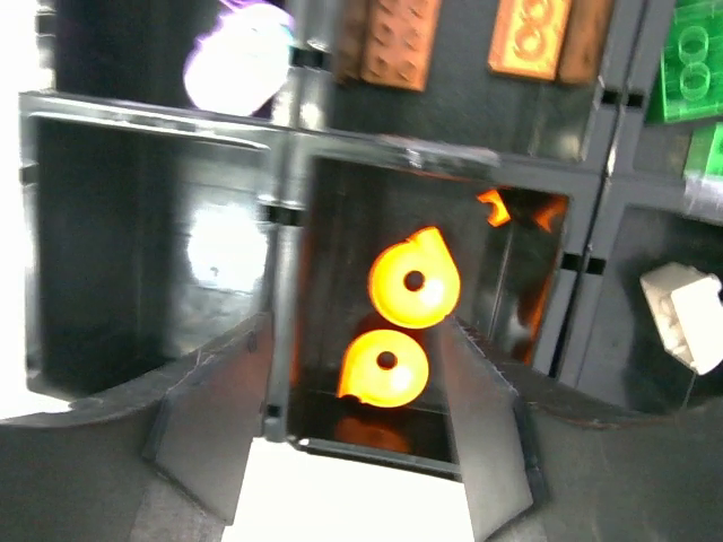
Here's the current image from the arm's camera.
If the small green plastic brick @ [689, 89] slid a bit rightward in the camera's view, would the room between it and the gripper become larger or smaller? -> Larger.
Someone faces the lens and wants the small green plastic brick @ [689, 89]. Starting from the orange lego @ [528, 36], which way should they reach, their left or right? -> Left.
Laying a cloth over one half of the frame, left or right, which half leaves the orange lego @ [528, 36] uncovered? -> Left.
